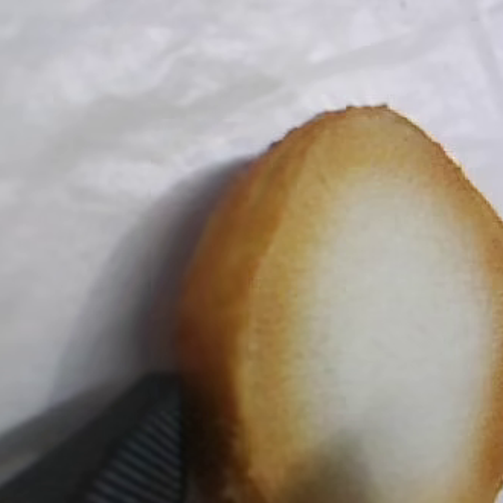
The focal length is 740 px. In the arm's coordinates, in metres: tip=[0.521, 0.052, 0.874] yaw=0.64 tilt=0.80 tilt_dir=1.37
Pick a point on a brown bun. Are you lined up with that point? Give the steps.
Brown bun: pixel (354, 339)
Spot straight below the gripper: (305, 420)
Error right in the picture ≈ 0.011 m
Error up in the picture ≈ 0.014 m
Picture right, in the arm's axes = (cos(yaw), sin(yaw)) = (cos(0.64), sin(0.64)) = (0.802, 0.597)
Picture up, in the arm's axes = (-sin(yaw), cos(yaw)) = (-0.597, 0.802)
Move = error right × picture right + error up × picture up = 0.011 × (0.802, 0.597) + 0.014 × (-0.597, 0.802) = (0.000, 0.018) m
New position = tip + move = (0.521, 0.052) + (0.000, 0.018) = (0.521, 0.070) m
Distance to move = √(0.000² + 0.018²) = 0.018 m
Lined up (within 0.02 m)? 0.018 < 0.02, so yes
